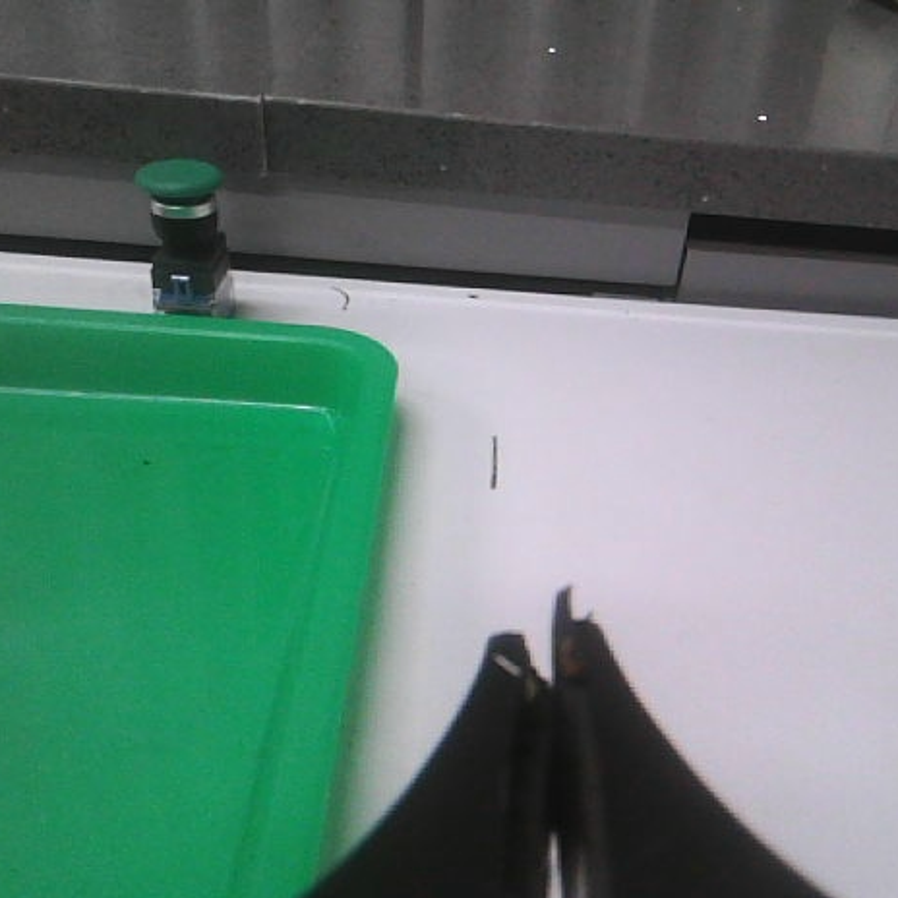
L/R of the green tray seen at (x=113, y=583) w.r.t. gripper: Left
the green tray seen at (x=113, y=583) depth along approach from fingertips: 180 mm
